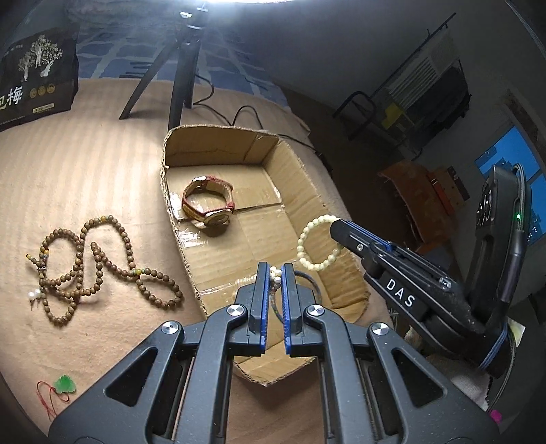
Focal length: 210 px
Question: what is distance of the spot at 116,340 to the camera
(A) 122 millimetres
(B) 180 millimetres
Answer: A

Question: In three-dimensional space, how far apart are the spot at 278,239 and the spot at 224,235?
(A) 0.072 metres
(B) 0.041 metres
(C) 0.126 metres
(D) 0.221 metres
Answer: A

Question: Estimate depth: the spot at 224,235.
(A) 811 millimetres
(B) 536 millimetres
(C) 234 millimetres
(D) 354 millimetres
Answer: C

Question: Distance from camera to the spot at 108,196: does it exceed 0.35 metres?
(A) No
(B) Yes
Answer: A

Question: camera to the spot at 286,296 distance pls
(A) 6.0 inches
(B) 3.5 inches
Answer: B

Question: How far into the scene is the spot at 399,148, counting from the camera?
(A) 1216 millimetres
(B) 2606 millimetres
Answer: B

